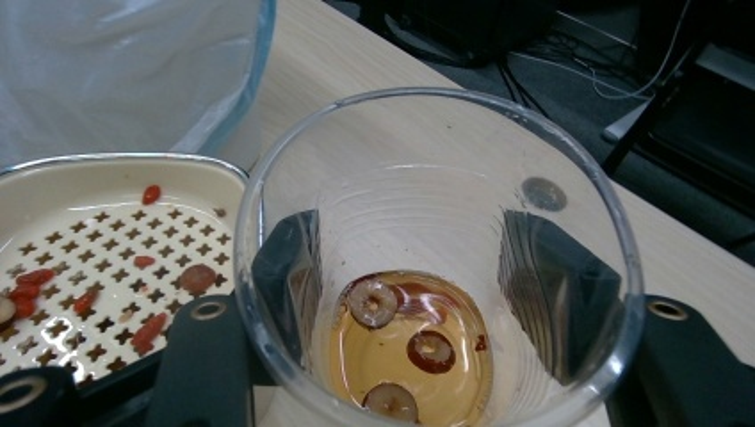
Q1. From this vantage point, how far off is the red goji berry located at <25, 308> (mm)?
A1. Its depth is about 168 millimeters.

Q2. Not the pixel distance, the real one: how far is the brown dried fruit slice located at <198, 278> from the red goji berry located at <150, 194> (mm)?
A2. About 62 millimeters.

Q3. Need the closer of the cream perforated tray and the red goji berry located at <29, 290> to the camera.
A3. The red goji berry is closer.

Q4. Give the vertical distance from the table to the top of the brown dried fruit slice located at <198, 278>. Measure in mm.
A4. It reaches 105 millimeters.

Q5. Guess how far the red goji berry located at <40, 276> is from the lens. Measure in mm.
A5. Somewhere near 178 millimeters.

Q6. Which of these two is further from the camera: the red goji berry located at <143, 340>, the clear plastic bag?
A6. That would be the clear plastic bag.

